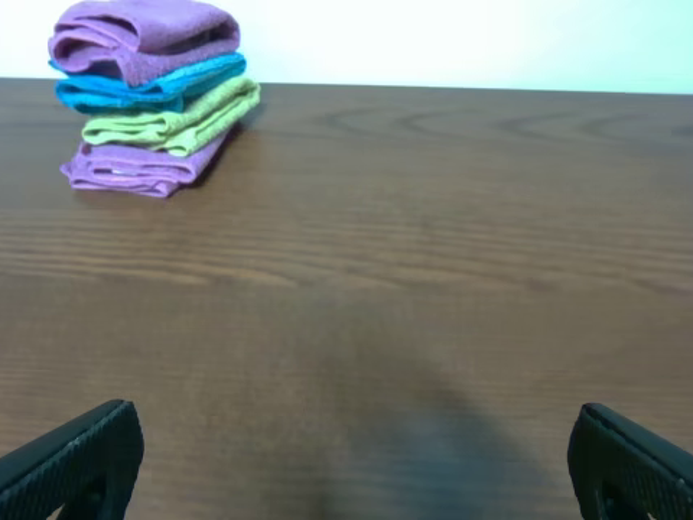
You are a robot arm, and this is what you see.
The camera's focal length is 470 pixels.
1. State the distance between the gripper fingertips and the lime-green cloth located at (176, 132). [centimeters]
Looks like 36.6 cm.
